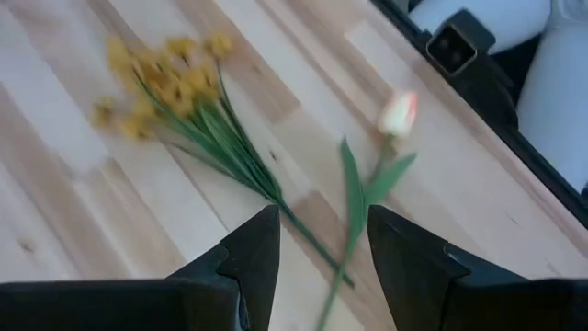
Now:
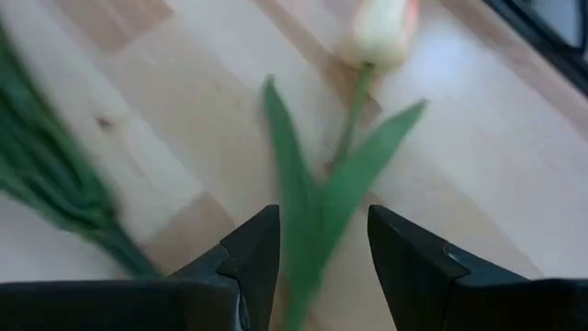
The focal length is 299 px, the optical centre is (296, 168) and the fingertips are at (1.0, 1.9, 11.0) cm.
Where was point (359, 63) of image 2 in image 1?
[386, 134]
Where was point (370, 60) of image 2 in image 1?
[392, 133]
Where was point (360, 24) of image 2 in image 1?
[386, 116]
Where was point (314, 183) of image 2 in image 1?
[363, 187]
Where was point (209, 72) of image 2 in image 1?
[317, 133]
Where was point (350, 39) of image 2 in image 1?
[383, 122]
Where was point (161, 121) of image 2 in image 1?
[297, 157]
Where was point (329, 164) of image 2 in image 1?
[370, 178]
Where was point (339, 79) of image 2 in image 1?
[377, 138]
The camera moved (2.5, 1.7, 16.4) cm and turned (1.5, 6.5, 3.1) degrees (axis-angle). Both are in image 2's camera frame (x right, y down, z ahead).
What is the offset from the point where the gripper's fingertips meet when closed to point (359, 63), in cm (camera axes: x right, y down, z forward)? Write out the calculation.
Match in image 1: (386, 134)
Lens distortion: small
With the camera's turn undone = (386, 134) rotated by (-1.5, -6.5, -3.1) degrees = (348, 139)
Parallax in y = 139 - 63 = 76 px
Pixels from centre = 139 - 168 = -29 px
Depth = (focal length * move down - pixels from centre * move ahead) / parallax = (299 * 1.7 - (-29) * 16.4) / 76 = (508.3 - (-475.6)) / 76 = 983.9 / 76 = 12.9 cm
Right of the camera = (x - centre x) * depth / focal length = (359 - 296) * 12.9 / 299 = 2.7 cm
Down from the camera = (y - centre y) * depth / focal length = (63 - 168) * 12.9 / 299 = -4.5 cm
From the fingertips = (right, down, depth) - fingertips = (2.7, -4.5, 12.9) - (1.0, 1.9, 11.0) = (1.7, -6.4, 1.9) cm
Between the fingers? no
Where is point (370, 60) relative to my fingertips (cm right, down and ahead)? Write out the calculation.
Match in image 1: (392, 133)
Lens distortion: small
With the camera's turn undone = (392, 133) rotated by (-1.5, -6.5, -3.1) degrees = (354, 138)
Parallax in y = 138 - 60 = 78 px
Pixels from centre = 138 - 168 = -30 px
Depth = (focal length * move down - pixels from centre * move ahead) / parallax = (299 * 1.7 - (-30) * 16.4) / 78 = (508.3 - (-492)) / 78 = 1000.3 / 78 = 12.8 cm
Right of the camera = (x - centre x) * depth / focal length = (370 - 296) * 12.8 / 299 = 3.2 cm
Down from the camera = (y - centre y) * depth / focal length = (60 - 168) * 12.8 / 299 = -4.6 cm
From the fingertips = (right, down, depth) - fingertips = (3.2, -4.6, 12.8) - (1.0, 1.9, 11.0) = (2.2, -6.5, 1.8) cm
Between the fingers? no
